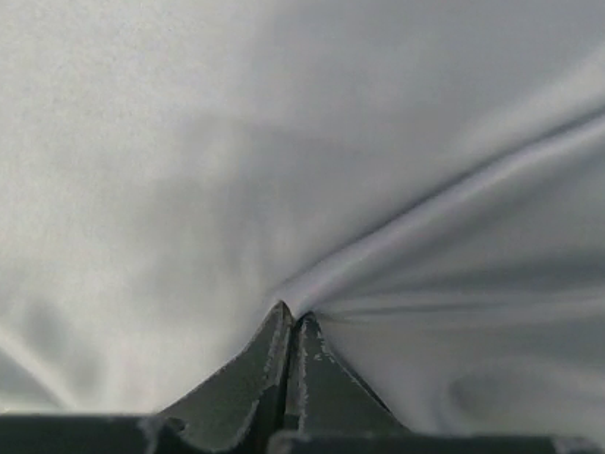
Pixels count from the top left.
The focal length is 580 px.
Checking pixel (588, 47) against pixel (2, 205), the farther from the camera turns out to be pixel (2, 205).
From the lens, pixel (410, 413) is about 18.3 cm away.
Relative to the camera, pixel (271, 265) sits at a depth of 18.5 cm.
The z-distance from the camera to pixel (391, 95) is 16.4 cm.
